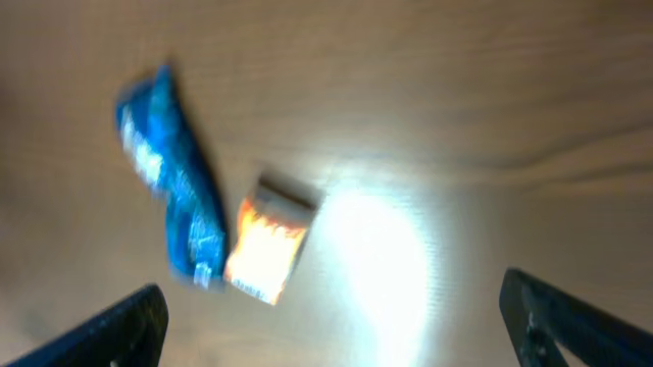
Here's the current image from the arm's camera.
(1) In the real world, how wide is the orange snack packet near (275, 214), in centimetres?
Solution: Probably around 4.9 cm.
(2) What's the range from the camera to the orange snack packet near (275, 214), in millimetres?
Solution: I'd say 254 mm.
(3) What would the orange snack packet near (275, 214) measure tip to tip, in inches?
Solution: It's 3.5 in long.
